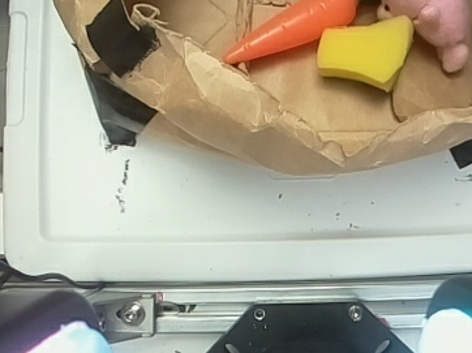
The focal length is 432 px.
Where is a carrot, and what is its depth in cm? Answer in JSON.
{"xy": [296, 22], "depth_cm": 27.7}
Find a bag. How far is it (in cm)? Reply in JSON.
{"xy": [243, 115], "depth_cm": 17.6}
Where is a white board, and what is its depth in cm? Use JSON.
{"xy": [309, 211], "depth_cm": 29.1}
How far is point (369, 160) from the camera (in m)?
0.17
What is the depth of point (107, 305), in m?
0.28
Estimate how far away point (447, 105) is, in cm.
29.0
